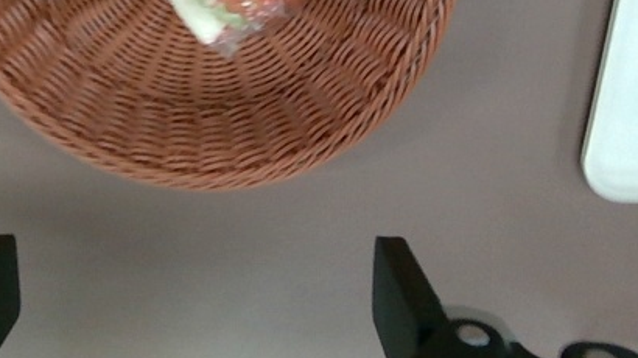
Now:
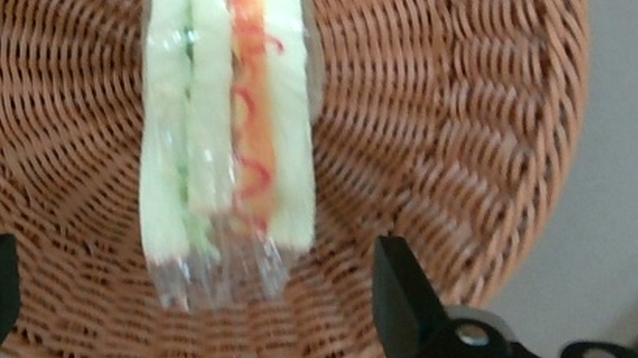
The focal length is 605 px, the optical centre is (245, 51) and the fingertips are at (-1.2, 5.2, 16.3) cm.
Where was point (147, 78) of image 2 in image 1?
out of view
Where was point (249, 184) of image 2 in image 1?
out of view
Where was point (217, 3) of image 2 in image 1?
out of view
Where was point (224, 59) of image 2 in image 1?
out of view
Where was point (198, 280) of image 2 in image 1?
[239, 36]
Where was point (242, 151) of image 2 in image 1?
out of view
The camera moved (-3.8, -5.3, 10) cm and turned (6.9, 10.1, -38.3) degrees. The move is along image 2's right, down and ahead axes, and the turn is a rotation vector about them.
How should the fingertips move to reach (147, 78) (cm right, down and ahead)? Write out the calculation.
In image 1: out of view, so can't triangulate
Estimated depth ≈ 18.5 cm
Right of the camera = (x − centre x) × depth / focal length = (147 − 245) × 18.5 / 605 = -3.0 cm
Down from the camera = (y − centre y) × depth / focal length = (78 − 51) × 18.5 / 605 = 0.8 cm
From the fingertips = (right, down, depth) − fingertips = (-3.0, 0.8, 18.5) − (-1.2, 5.2, 16.3) = (-1.8, -4.4, 2.2) cm
Between the fingers? no
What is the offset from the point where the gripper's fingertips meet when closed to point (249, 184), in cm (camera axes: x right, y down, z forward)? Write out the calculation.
In image 1: out of view, so can't triangulate
Estimated depth ≈ 16.3 cm
Right of the camera = (x − centre x) × depth / focal length = (249 − 245) × 16.3 / 605 = 0.1 cm
Down from the camera = (y − centre y) × depth / focal length = (184 − 51) × 16.3 / 605 = 3.6 cm
From the fingertips = (right, down, depth) − fingertips = (0.1, 3.6, 16.3) − (-1.2, 5.2, 16.3) = (1.3, -1.6, 0.0) cm
Between the fingers? maybe
